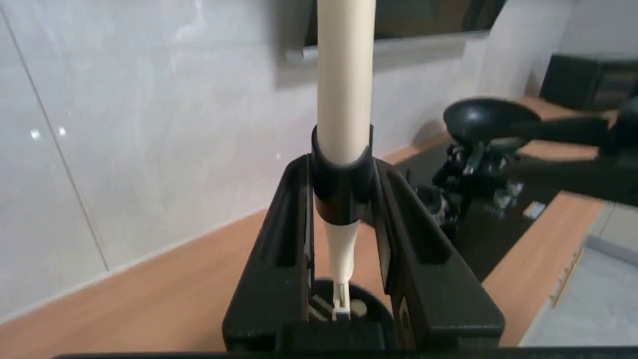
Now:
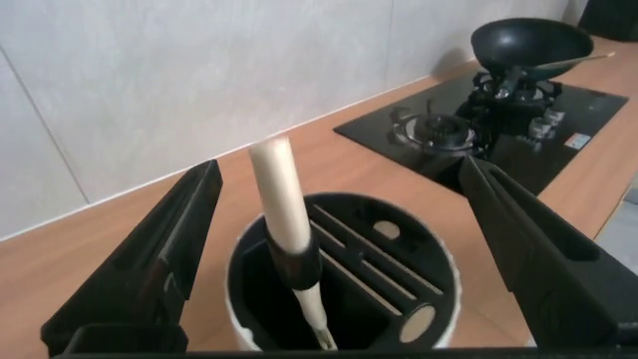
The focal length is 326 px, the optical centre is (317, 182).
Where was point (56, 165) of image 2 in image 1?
[86, 240]
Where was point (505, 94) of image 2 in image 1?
[471, 170]
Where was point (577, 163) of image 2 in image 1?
[534, 230]
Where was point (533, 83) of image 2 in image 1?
[498, 153]
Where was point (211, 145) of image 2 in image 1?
[217, 216]
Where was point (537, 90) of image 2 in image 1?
[503, 159]
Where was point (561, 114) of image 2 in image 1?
[520, 184]
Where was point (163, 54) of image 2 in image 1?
[183, 145]
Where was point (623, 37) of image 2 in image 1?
[576, 108]
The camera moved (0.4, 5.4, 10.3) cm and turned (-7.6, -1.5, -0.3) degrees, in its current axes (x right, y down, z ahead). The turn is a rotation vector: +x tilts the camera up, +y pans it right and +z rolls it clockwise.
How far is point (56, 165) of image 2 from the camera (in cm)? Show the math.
In image 1: (86, 240)
Lens distortion: small
With the camera's turn undone = (86, 240) rotated by (7.6, 1.5, 0.3) degrees = (102, 194)
Parallax in x = 102 - 56 = 46 px
Pixels from centre = 102 - 317 = -215 px
Depth = (focal length · move right - pixels from centre · move ahead) / parallax = (326 · 0.4 - (-215) · 10.3) / 46 = (130.4 - (-2214.5)) / 46 = 2344.9 / 46 = 51.0 cm
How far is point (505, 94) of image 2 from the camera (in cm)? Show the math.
In image 1: (471, 170)
Lens distortion: small
With the camera's turn undone = (471, 170) rotated by (7.6, 1.5, 0.3) degrees = (484, 127)
Parallax in y = 127 - 94 = 33 px
Pixels from centre = 127 - 182 = -55 px
Depth = (focal length · move down - pixels from centre · move ahead) / parallax = (326 · 5.4 - (-55) · 10.3) / 33 = (1760.4 - (-566.5)) / 33 = 2326.9 / 33 = 70.5 cm
